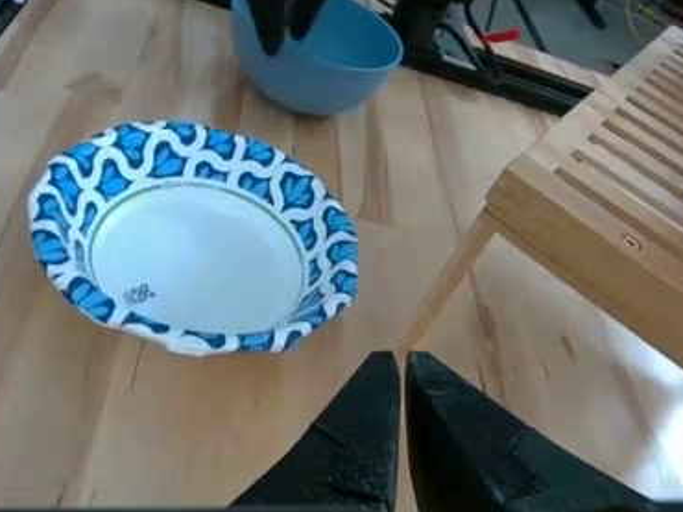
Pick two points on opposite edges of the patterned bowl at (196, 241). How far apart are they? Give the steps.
Physical span ≈ 16.5 cm
Edge pixels: (32, 239), (355, 239)
Span in the image = 355 - 32 = 323 px
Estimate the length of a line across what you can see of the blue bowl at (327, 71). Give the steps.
Physical span ≈ 14.0 cm
Edge pixels: (234, 45), (399, 61)
Span in the image = √((399 - 234)² + (61 - 45)²) = 166 px
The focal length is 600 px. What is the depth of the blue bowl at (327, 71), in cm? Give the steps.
Distance from the camera = focal length × physical span / span in the image = 600 × 14.0 / 166 = 50.6 cm
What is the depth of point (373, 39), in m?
0.543
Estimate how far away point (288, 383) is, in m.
0.330
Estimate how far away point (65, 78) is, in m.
0.448
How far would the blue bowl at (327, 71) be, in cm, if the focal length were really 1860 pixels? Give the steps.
Distance from the camera = focal length × physical span / span in the image = 1860 × 14.0 / 166 = 156.9 cm
